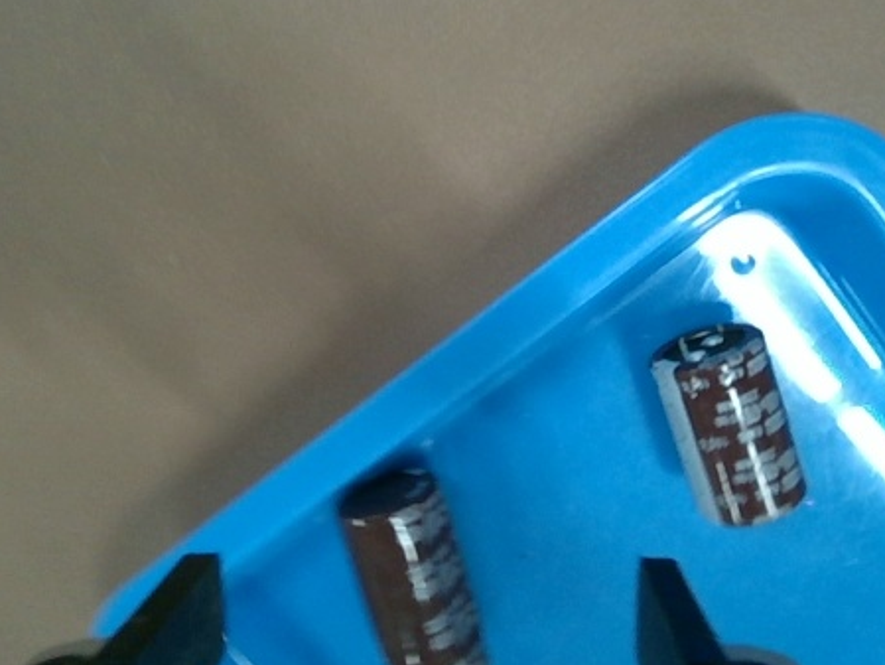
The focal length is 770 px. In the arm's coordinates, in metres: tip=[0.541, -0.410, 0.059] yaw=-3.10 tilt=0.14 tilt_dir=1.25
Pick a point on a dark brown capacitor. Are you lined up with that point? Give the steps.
Dark brown capacitor: pixel (395, 517)
Going straight down, the gripper lands at: (449, 495)
Offset right in the picture ≈ -0.014 m
Offset up in the picture ≈ 0.000 m
Picture right, in the arm's axes = (cos(yaw), sin(yaw)) = (cos(-3.10), sin(-3.10)) = (-0.999, -0.042)
Picture up, in the arm's axes = (-sin(yaw), cos(yaw)) = (0.042, -0.999)
Move = offset right × picture right + offset up × picture up = -0.014 × (-0.999, -0.042) + 0.000 × (0.042, -0.999) = (0.014, 0.001) m
New position = tip + move = (0.541, -0.410) + (0.014, 0.001) = (0.555, -0.409) m
Distance to move = √(0.014² + 0.001²) = 0.014 m
Lined up (within 0.02 m)? 0.014 < 0.02, so yes
